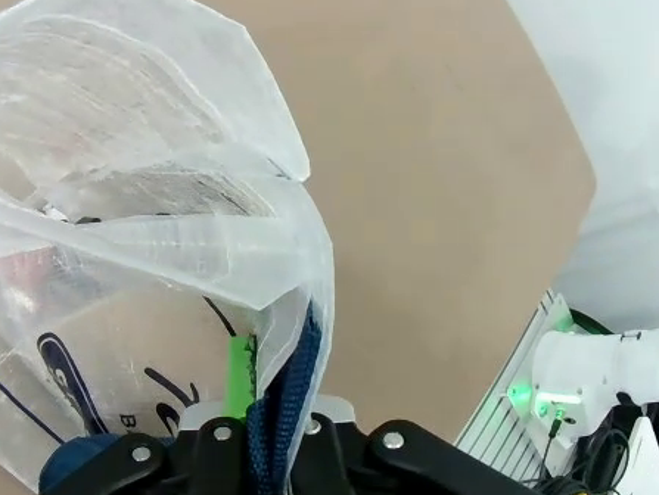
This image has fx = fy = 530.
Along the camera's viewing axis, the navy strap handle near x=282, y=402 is 11.7 cm out.
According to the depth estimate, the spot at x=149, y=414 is 32.3 cm from the camera.
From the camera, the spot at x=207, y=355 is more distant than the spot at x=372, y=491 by 24.7 cm.
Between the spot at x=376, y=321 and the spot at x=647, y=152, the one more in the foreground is the spot at x=376, y=321.
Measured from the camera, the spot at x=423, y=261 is 49.2 cm away.
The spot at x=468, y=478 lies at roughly 9.4 cm from the camera.
